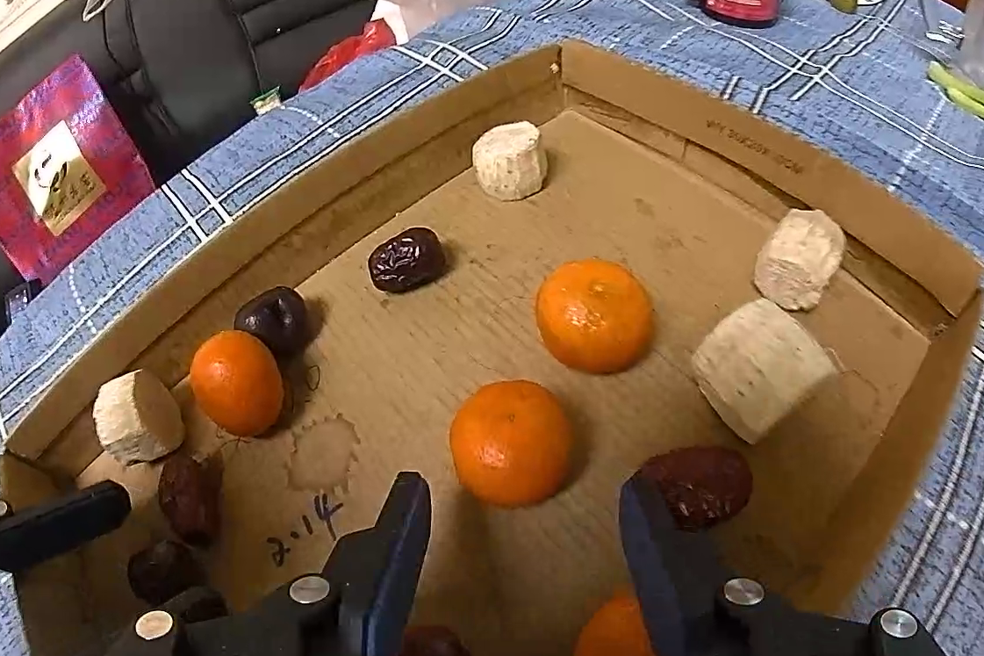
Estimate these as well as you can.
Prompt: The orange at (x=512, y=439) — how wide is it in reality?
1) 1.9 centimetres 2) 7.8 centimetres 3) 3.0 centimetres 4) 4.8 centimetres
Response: 3

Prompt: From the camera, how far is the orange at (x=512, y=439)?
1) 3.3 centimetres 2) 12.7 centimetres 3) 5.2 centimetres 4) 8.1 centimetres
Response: 2

